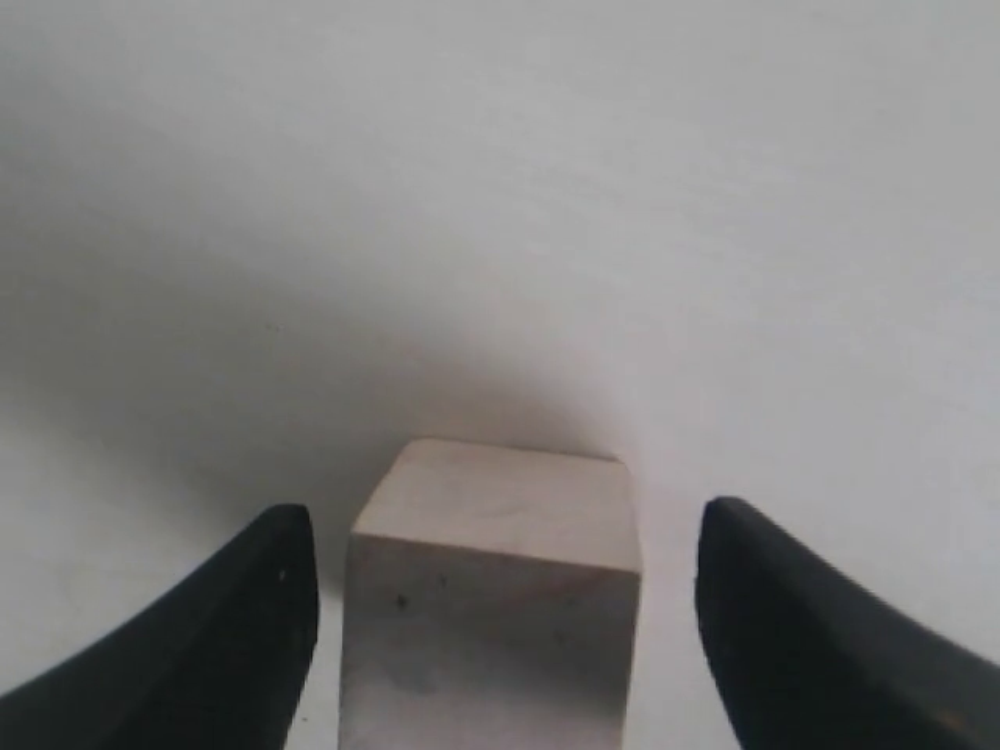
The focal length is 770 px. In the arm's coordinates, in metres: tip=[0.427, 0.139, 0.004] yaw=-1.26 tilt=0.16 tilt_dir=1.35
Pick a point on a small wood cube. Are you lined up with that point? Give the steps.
Small wood cube: pixel (491, 597)
Going straight down, the gripper lands at: (507, 561)
Offset right in the image ≈ 0.000 m
Offset up in the image ≈ 0.005 m, after correcting for the viewing angle (in raw pixels, the point is below the landing spot)
Image right, in the arm's axes = (cos(yaw), sin(yaw)) = (cos(-1.26), sin(-1.26)) = (0.306, -0.952)
Image up, in the arm's axes = (-sin(yaw), cos(yaw)) = (0.952, 0.306)
Move = offset right × image right + offset up × image up = 0.000 × (0.306, -0.952) + 0.005 × (0.952, 0.306) = (0.005, 0.002) m
Target = tip + move = (0.427, 0.139) + (0.005, 0.002) = (0.432, 0.141) m
Length of the move = √(0.005² + 0.002²) = 0.005 m
Lined up (within 0.02 m)? 0.005 < 0.02, so yes
